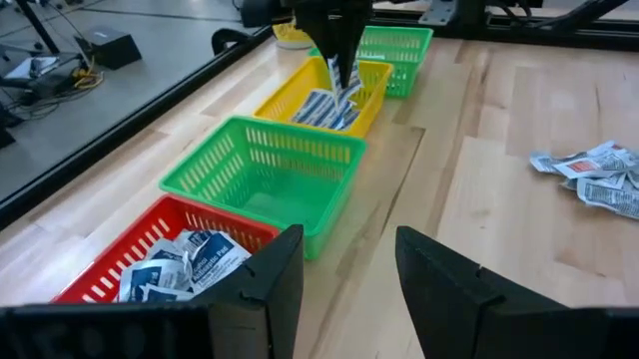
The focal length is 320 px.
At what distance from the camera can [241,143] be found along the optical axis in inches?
13.65

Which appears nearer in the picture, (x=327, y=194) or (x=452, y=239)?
(x=452, y=239)

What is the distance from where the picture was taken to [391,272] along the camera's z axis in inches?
10.13

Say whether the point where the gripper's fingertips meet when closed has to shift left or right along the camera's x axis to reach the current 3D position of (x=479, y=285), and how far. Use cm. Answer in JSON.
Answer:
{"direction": "right", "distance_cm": 2.2}

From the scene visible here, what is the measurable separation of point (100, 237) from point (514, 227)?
383 mm

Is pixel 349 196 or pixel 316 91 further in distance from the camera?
pixel 316 91

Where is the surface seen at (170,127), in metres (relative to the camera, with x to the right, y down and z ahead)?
(-0.210, -0.077, 0.445)

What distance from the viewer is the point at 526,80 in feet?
1.461

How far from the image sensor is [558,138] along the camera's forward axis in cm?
35.2

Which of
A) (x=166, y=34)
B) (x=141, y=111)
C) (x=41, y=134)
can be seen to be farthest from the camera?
(x=166, y=34)

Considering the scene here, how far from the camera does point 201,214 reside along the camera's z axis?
25.3 centimetres

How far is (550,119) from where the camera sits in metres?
0.378

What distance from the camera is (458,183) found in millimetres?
318

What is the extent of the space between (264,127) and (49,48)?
3635 millimetres

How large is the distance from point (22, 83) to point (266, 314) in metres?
3.499

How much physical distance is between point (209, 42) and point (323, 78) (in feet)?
10.395

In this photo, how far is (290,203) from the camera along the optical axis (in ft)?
1.043

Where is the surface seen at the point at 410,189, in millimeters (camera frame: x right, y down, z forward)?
(87, 7, 319)

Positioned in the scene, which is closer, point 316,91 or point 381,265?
point 381,265

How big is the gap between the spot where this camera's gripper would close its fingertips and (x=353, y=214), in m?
0.195

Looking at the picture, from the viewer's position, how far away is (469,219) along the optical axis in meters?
0.286

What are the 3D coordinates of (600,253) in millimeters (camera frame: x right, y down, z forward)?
(217, 56, 250)

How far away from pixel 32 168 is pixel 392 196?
2431 mm

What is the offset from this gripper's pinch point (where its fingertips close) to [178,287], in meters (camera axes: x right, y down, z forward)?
(-0.104, 0.050, 0.100)

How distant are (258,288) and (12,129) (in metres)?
3.150

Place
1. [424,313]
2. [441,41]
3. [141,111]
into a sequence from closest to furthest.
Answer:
[424,313], [141,111], [441,41]

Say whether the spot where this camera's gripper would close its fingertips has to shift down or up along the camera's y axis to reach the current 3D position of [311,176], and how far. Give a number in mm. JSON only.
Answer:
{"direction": "up", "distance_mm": 26}
